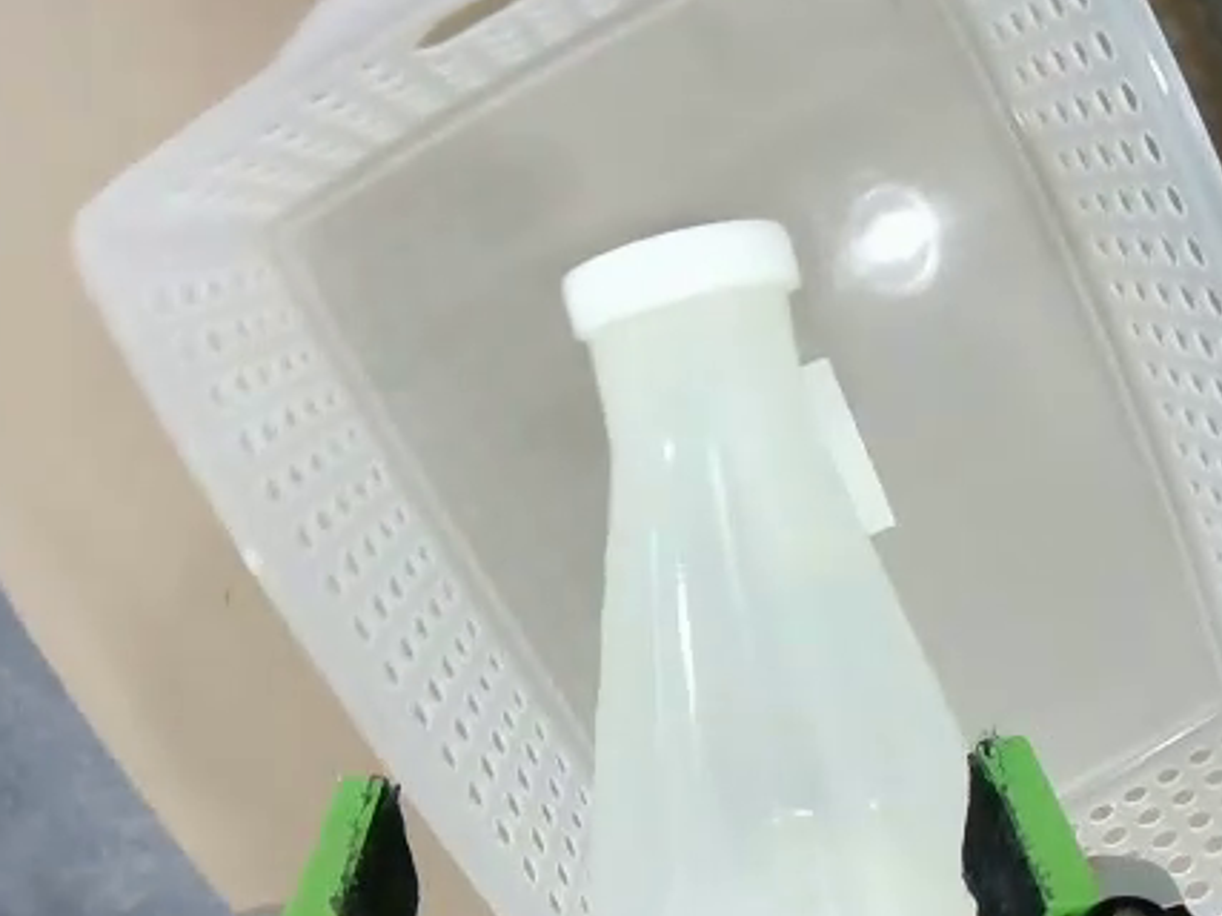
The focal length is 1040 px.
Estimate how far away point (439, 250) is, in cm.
25.5
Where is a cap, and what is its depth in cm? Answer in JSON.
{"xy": [719, 256], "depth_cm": 20.3}
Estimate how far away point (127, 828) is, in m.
1.390
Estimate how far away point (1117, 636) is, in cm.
28.1
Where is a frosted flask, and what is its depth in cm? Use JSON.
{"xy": [776, 814], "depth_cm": 21.5}
